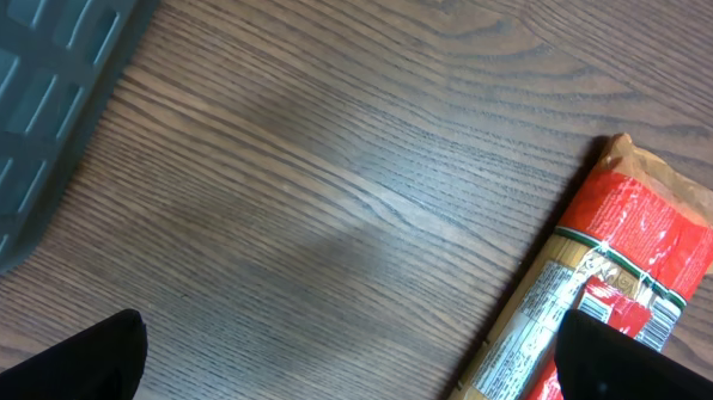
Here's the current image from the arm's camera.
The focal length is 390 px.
fingertips → the barcode @ (656, 332) (centimetres) ... 20.4
